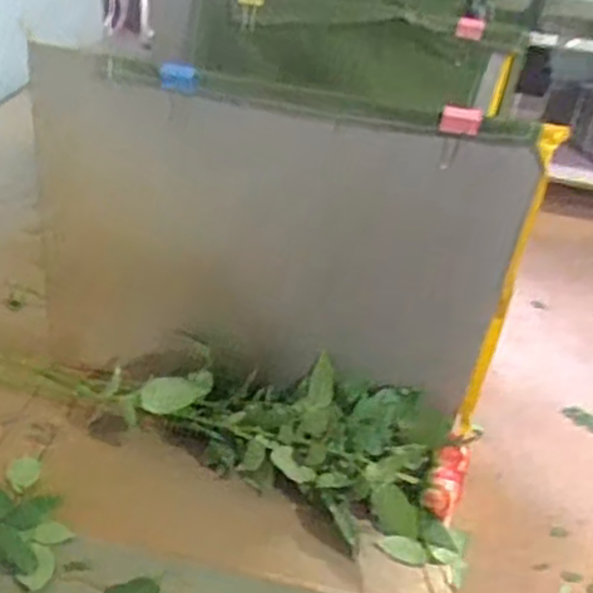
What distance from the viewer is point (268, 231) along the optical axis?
2.782ft

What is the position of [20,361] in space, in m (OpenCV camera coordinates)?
(-0.337, 0.079, 0.912)

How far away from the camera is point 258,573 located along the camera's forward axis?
0.73 metres

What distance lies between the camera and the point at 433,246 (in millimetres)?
847

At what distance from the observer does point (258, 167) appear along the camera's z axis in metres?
0.77

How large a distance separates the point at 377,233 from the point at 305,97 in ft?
0.67

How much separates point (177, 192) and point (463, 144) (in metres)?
0.30

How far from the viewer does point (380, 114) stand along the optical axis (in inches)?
27.36

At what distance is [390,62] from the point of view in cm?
105.5

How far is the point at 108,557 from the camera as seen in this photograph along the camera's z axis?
0.71m

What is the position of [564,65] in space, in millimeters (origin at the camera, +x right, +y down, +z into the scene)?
(912, -783, 2717)

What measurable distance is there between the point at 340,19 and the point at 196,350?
457 millimetres

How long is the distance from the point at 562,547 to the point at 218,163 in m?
1.39

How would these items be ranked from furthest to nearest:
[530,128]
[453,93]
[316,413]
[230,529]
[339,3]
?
[453,93]
[339,3]
[316,413]
[230,529]
[530,128]

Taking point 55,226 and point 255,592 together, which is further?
point 55,226

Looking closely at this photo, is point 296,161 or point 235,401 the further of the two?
point 235,401

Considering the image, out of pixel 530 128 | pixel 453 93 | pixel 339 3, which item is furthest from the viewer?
pixel 453 93

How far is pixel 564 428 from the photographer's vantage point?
2.10 metres

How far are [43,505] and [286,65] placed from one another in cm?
67.4

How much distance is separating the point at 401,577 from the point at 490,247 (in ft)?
1.17

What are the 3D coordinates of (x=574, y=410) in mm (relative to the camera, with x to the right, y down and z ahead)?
(766, 316, 2140)

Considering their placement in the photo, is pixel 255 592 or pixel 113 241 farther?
pixel 113 241

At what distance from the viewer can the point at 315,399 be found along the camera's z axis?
85.0 centimetres
